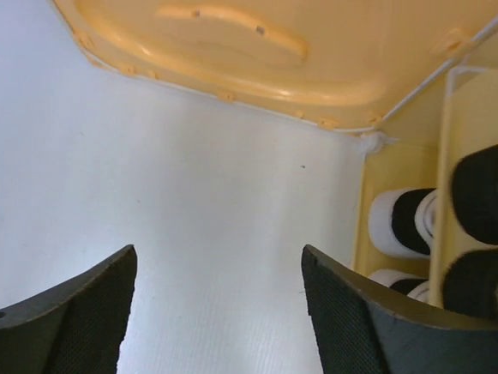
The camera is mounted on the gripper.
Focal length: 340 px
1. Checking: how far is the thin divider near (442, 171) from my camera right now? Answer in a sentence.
Its depth is about 233 millimetres.
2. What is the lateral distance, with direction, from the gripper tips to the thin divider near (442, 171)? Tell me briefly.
Best guess: 158 millimetres to the right.
